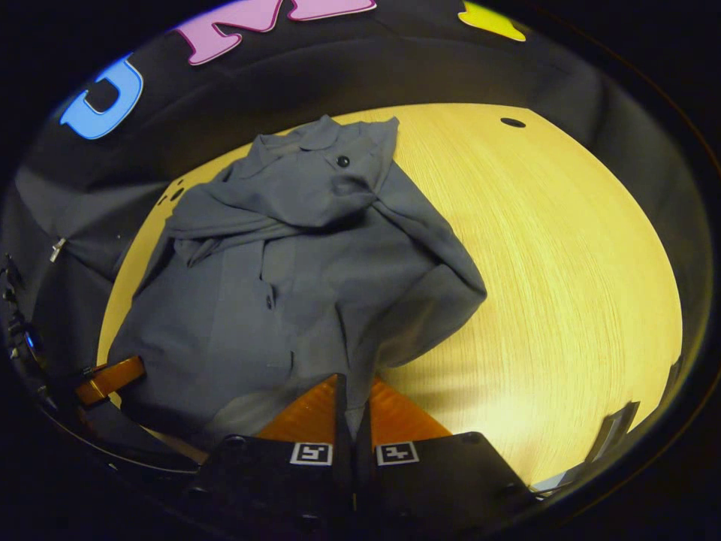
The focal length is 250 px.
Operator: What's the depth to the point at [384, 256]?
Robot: 225 mm
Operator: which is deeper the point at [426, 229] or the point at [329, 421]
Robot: the point at [426, 229]
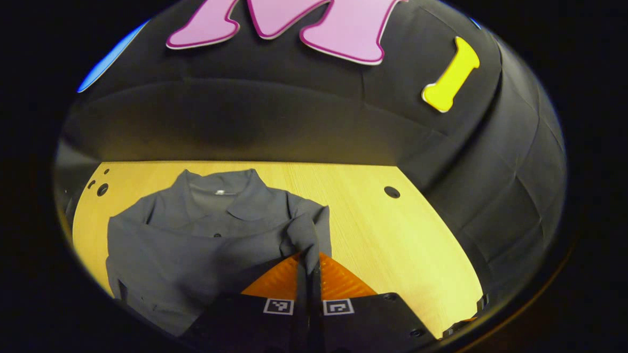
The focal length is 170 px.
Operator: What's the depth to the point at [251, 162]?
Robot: 409 mm
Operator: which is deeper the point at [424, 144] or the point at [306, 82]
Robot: the point at [424, 144]
